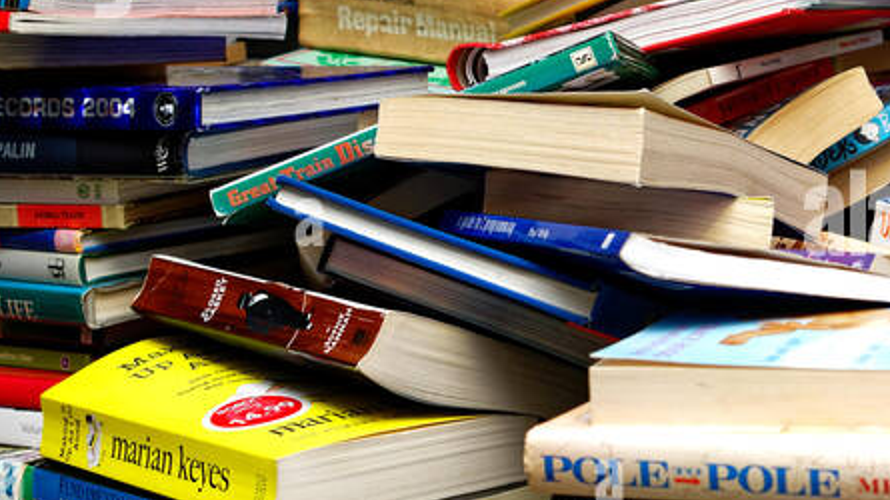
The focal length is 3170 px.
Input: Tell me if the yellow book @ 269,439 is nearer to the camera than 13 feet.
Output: Yes
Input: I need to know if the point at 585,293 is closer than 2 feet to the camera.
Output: No
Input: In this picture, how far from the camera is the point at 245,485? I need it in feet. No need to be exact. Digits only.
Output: 5
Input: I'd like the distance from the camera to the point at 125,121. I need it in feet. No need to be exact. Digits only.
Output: 6
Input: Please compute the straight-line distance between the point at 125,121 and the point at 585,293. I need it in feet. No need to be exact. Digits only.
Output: 1
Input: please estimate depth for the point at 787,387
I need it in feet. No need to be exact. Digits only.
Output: 5
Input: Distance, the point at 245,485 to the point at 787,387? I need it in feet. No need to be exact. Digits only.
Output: 1
